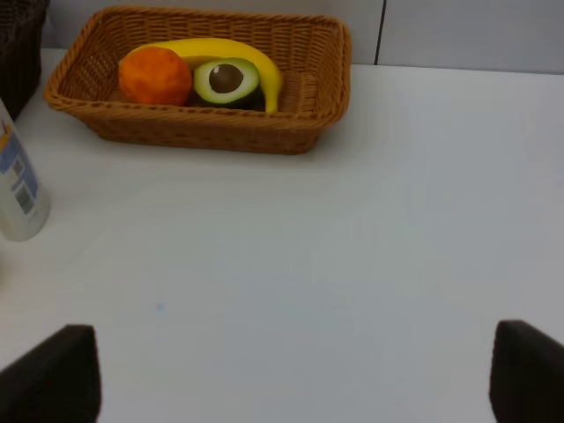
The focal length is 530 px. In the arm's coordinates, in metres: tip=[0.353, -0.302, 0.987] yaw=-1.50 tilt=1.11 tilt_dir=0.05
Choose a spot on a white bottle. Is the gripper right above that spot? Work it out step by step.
White bottle: at (18, 190)
Where the gripper would land: below the picture
Error right in the picture ~ -0.217 m
Error up in the picture ~ 0.259 m
Picture right, in the arm's axes = (cos(yaw), sin(yaw)) = (cos(-1.50), sin(-1.50)) = (0.071, -0.997)
Picture up, in the arm's axes = (-sin(yaw), cos(yaw)) = (0.997, 0.071)
Move = error right * picture right + error up * picture up = -0.217 * (0.071, -0.997) + 0.259 * (0.997, 0.071) = (0.243, 0.235) m
New position = tip + move = (0.353, -0.302) + (0.243, 0.235) = (0.596, -0.067) m
Length of the move = sqrt(0.243**2 + 0.235**2) = 0.338 m
Lined up (within 0.02 m)? 0.338 >= 0.02, so no
